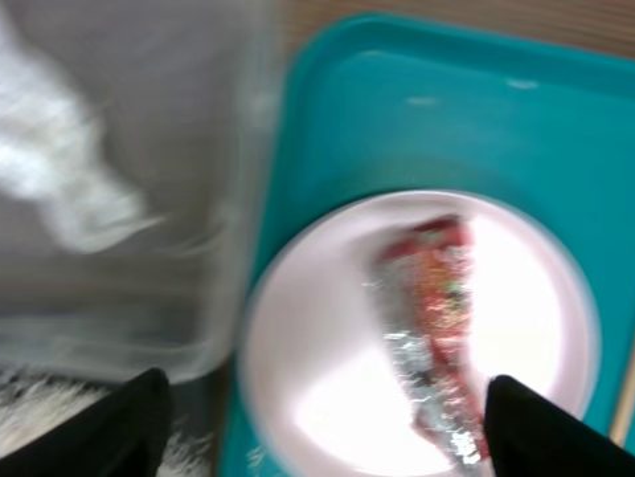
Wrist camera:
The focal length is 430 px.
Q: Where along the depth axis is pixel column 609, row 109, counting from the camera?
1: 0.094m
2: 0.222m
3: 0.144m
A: 2: 0.222m
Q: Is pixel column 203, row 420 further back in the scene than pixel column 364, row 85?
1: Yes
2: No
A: 1: Yes
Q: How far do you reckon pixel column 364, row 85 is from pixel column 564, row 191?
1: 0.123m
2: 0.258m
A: 1: 0.123m
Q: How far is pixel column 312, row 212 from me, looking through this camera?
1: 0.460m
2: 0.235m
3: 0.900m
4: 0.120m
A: 2: 0.235m
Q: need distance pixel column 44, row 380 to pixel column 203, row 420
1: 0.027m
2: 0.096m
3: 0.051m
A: 2: 0.096m
